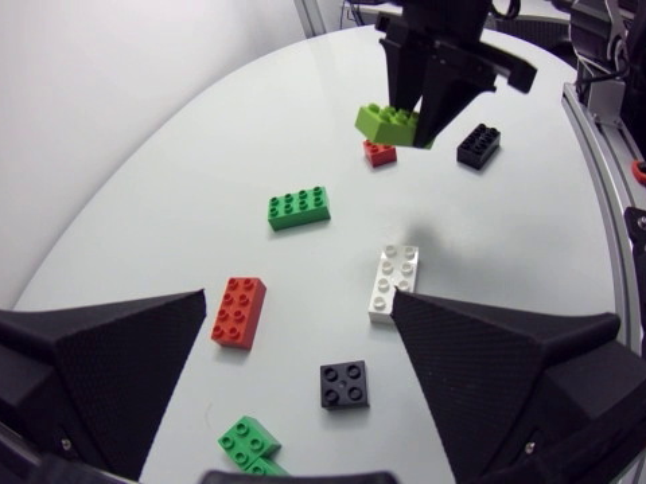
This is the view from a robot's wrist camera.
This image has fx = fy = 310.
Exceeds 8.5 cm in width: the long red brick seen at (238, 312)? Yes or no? No.
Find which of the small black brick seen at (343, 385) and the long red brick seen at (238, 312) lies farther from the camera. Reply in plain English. Measured from the camera, the farther of the small black brick seen at (343, 385) and the long red brick seen at (238, 312) is the long red brick.
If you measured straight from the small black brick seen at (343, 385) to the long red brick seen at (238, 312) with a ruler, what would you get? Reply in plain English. From the small black brick seen at (343, 385) to the long red brick seen at (238, 312) it is 10.8 cm.
